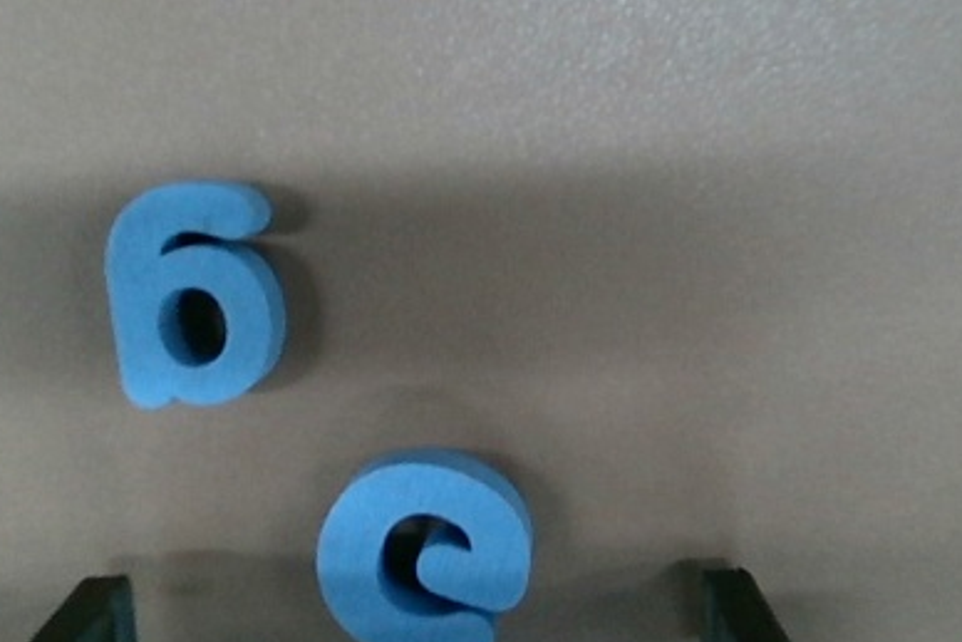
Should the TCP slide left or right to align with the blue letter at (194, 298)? Left.
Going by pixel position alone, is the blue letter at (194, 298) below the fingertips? No.
